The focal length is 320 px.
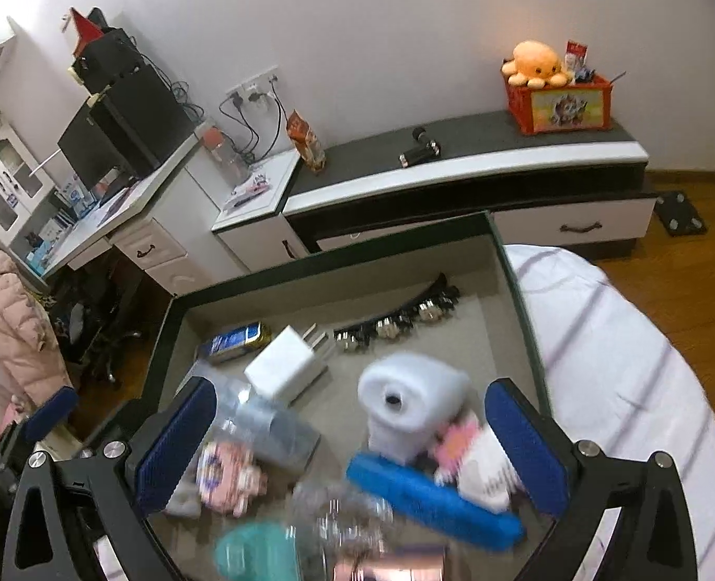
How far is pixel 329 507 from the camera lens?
0.499 feet

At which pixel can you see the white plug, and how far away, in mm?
(286, 362), 218 mm

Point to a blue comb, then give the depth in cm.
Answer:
(433, 498), 13.6 cm

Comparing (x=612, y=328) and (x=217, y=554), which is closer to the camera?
(x=217, y=554)

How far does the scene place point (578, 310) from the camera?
182 millimetres

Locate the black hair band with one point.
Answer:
(396, 316)

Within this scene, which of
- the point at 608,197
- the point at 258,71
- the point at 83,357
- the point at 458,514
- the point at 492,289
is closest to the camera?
the point at 458,514

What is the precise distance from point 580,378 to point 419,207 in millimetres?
812

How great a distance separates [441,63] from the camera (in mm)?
849

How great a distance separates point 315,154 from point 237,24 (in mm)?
586

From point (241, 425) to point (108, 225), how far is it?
1.107 m

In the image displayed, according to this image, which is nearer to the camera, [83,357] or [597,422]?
[597,422]

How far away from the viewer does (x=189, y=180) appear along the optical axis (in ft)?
3.280

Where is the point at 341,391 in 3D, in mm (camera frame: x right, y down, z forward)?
(-11, 70, 217)

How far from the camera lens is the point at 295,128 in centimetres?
95.5

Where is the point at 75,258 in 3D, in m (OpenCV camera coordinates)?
(-1.304, -0.149, 1.062)

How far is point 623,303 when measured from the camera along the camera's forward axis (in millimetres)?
170

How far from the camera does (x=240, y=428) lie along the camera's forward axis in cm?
18.2

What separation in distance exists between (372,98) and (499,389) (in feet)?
3.750

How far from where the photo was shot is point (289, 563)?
122 millimetres
